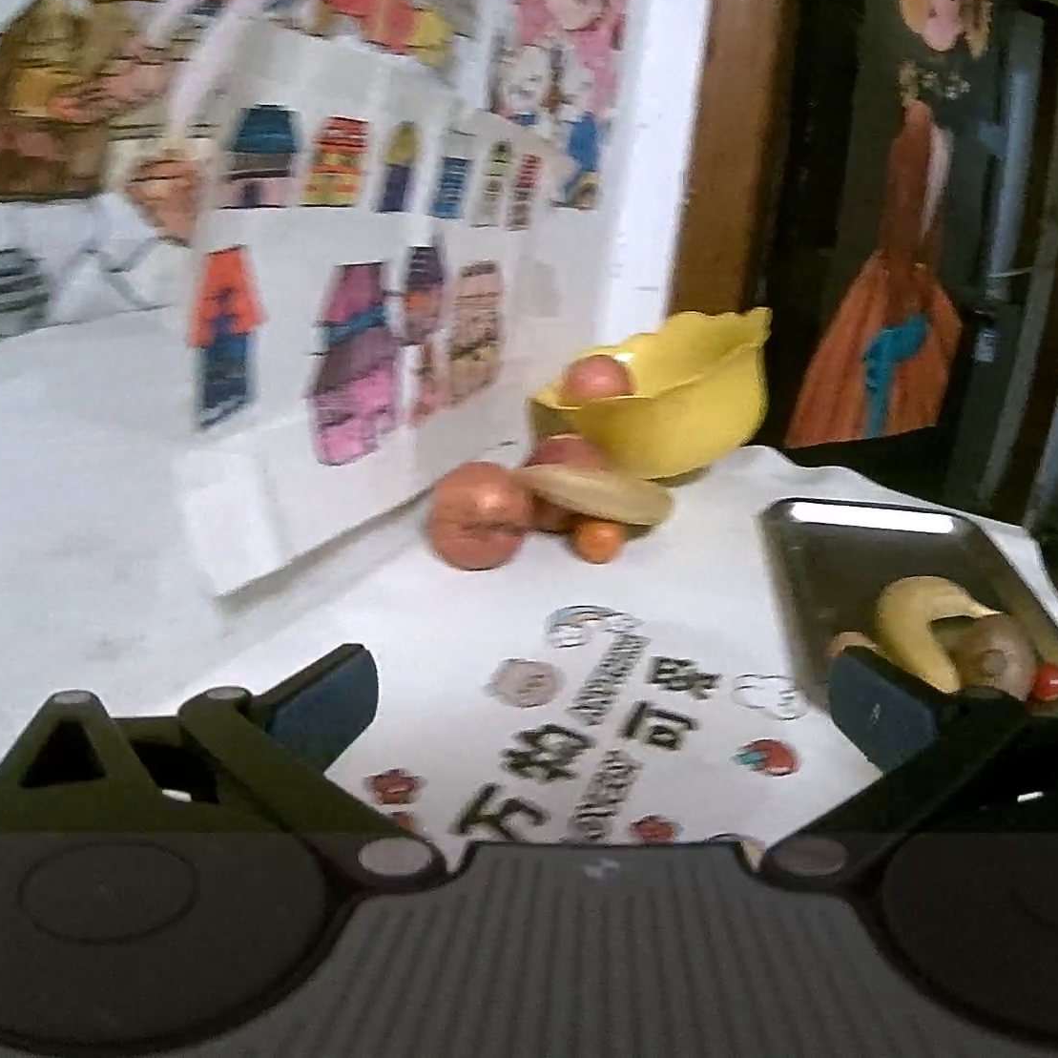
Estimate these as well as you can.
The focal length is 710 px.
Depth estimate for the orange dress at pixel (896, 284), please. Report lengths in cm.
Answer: Around 115.1 centimetres.
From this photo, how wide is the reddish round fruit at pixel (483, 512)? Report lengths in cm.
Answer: Around 6.4 centimetres.
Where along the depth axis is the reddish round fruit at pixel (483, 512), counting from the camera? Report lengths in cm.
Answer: Around 42.6 centimetres.
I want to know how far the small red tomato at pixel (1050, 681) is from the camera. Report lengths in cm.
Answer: Around 35.5 centimetres.
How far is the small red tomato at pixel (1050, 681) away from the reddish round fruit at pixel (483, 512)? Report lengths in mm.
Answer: Around 366 millimetres.
